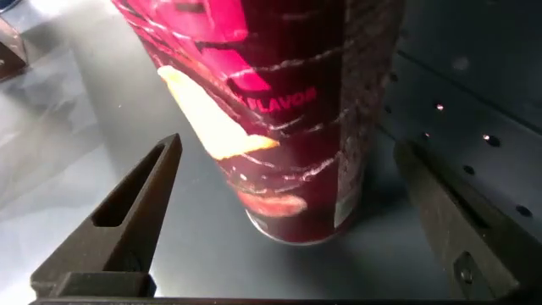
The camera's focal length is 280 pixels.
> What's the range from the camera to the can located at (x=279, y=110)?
Roughly 6.0 cm.
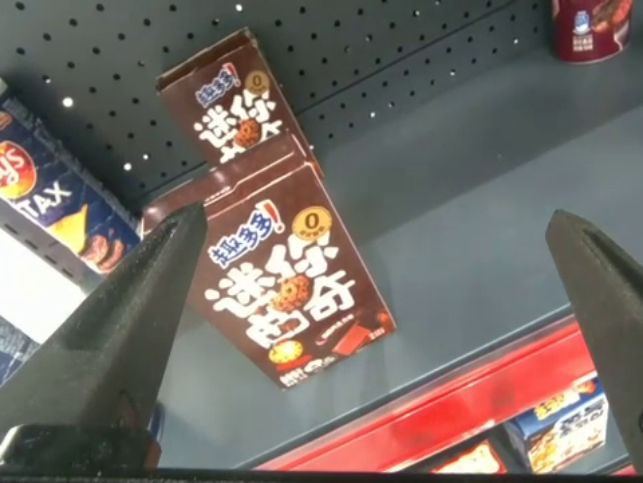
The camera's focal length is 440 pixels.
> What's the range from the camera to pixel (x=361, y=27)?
Roughly 42.5 cm.
